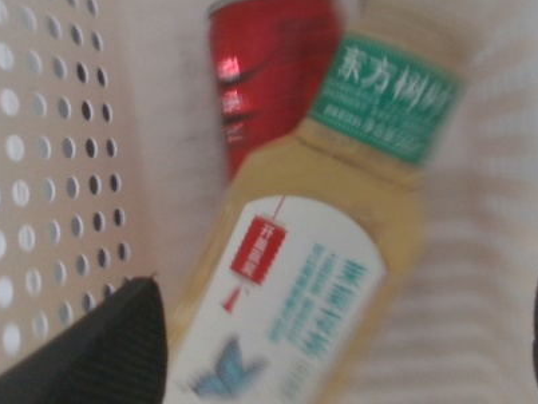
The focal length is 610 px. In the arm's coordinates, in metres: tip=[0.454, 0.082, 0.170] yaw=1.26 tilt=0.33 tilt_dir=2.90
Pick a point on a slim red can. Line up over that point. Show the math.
Slim red can: pixel (261, 70)
Spot straight below the gripper: (348, 256)
Offset right in the image ≈ -0.031 m
Offset up in the image ≈ 0.065 m
Image right, in the arm's axes = (cos(yaw), sin(yaw)) = (cos(1.26), sin(1.26)) = (0.306, 0.952)
Image up, in the arm's axes = (-sin(yaw), cos(yaw)) = (-0.952, 0.306)
Move = offset right × image right + offset up × image up = -0.031 × (0.306, 0.952) + 0.065 × (-0.952, 0.306) = (-0.071, -0.010) m
Target = tip + move = (0.454, 0.082) + (-0.071, -0.010) = (0.383, 0.072) m
Distance to move = √((-0.071)² + (-0.010)²) = 0.072 m
Lined up to begin with (within 0.02 m)? 0.072 ≥ 0.02, so no
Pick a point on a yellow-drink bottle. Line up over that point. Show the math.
Yellow-drink bottle: pixel (316, 256)
Spot straight below the gripper: (348, 256)
Offset right in the image ≈ -0.009 m
Offset up in the image ≈ 0.000 m
Image right, in the arm's axes = (cos(yaw), sin(yaw)) = (cos(1.26), sin(1.26)) = (0.306, 0.952)
Image up, in the arm's axes = (-sin(yaw), cos(yaw)) = (-0.952, 0.306)
Move = offset right × image right + offset up × image up = -0.009 × (0.306, 0.952) + 0.000 × (-0.952, 0.306) = (-0.003, -0.009) m
Target = tip + move = (0.454, 0.082) + (-0.003, -0.009) = (0.451, 0.073) m
Distance to move = √((-0.003)² + (-0.009)²) = 0.009 m
Lined up to begin with (within 0.02 m)? 0.009 < 0.02, so yes
